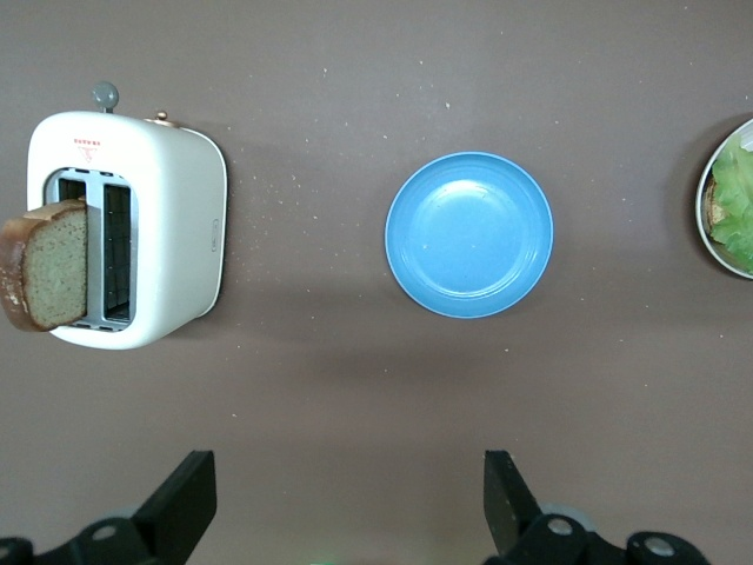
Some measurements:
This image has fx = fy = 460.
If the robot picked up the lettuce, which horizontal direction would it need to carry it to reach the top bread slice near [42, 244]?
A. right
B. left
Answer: B
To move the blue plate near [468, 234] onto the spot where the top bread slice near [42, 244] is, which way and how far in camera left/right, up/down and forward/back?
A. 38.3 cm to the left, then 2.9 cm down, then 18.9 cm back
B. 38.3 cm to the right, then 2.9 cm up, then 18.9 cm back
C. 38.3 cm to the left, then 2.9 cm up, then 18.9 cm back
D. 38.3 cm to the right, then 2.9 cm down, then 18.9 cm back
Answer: A
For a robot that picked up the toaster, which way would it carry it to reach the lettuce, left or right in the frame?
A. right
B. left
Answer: A
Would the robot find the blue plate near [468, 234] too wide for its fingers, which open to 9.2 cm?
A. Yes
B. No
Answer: A
